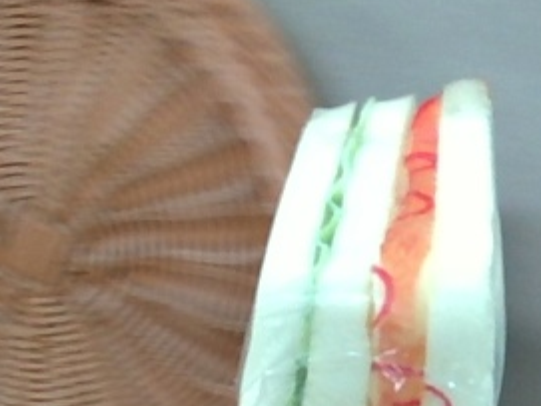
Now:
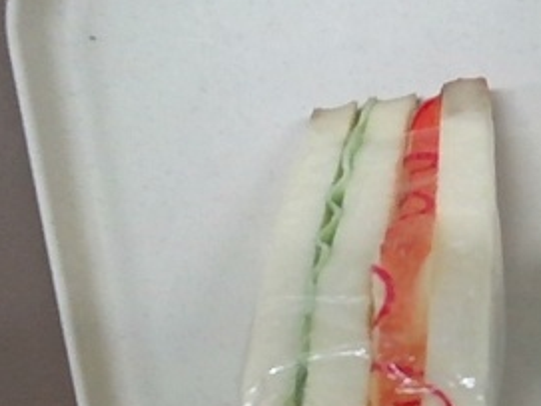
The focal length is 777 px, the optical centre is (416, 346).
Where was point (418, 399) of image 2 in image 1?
moved
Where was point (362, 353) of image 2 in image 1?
moved
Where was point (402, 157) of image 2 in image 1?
moved
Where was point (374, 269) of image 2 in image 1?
moved
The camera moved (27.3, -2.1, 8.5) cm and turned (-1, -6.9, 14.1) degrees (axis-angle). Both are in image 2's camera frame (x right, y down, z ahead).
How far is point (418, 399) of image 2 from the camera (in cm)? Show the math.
Same point in image 1: it moved, so can't triangulate
Estimated depth ≈ 13.9 cm
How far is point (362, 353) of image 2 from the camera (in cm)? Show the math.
Same point in image 1: it moved, so can't triangulate
Estimated depth ≈ 14.4 cm
